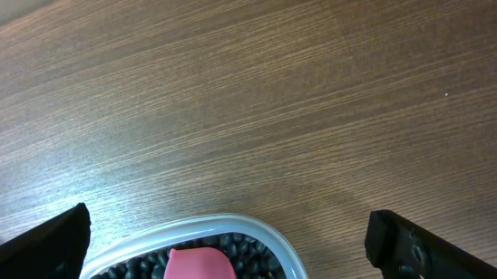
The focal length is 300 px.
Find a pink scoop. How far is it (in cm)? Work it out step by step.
Pixel: (196, 264)
Endpoints: (168, 263), (229, 263)
Apparent size = 229 - 168 = 61 px
Actual size ~ 4.0 cm
Distance = focal length * actual size / apparent size = 300 * 4.0 / 61 = 19.7 cm
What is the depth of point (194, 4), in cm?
30.4
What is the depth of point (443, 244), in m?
0.069
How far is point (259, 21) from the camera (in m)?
0.282
